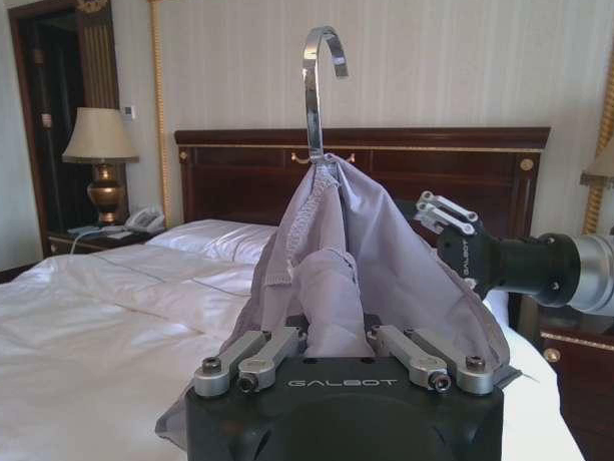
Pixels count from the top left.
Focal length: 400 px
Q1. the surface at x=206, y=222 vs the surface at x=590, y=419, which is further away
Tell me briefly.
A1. The surface at x=206, y=222 is the more distant one.

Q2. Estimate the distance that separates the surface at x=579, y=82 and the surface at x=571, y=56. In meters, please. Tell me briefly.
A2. My estimate is 0.10 metres.

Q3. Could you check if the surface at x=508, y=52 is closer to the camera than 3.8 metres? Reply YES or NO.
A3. YES

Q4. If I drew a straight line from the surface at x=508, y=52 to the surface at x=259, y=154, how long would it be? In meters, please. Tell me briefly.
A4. Best guess: 1.25 metres.

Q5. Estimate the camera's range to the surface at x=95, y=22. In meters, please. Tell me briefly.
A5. About 2.60 metres.

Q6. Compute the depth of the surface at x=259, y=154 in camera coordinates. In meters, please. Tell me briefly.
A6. 2.15 metres from the camera.

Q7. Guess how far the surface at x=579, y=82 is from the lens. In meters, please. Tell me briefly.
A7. 1.49 metres.

